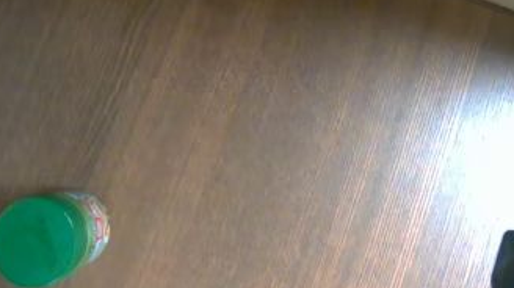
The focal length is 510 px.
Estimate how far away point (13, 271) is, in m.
0.37
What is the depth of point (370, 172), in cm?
44.5
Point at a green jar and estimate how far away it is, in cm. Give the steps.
Position in the image: (54, 227)
Endpoints: (30, 198), (69, 275)
Apparent size = sqrt((69 - 30)^2 + (275 - 198)^2) = 86 px
True size: about 6.3 cm
Distance from the camera = focal length * true size / apparent size = 510 * 6.3 / 86 = 37.4 cm
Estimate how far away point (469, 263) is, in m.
0.43
